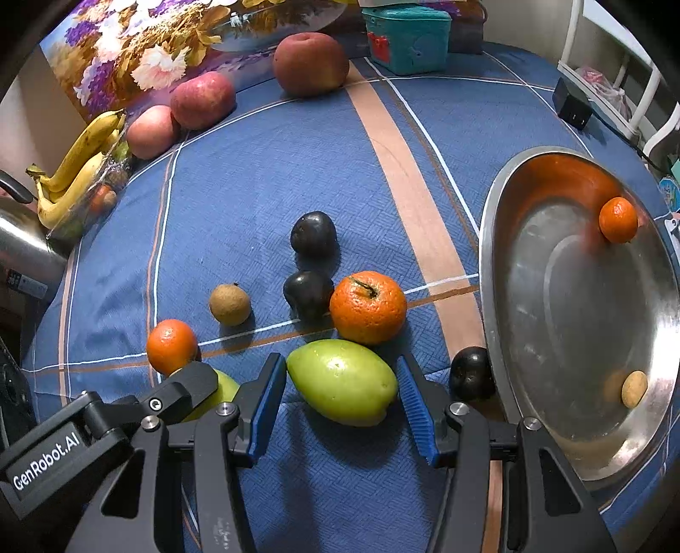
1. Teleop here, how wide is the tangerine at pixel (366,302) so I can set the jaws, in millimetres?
36
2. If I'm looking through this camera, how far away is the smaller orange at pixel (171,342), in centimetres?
12.8
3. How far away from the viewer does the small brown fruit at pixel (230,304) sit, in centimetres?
13.6
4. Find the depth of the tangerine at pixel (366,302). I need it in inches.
4.6
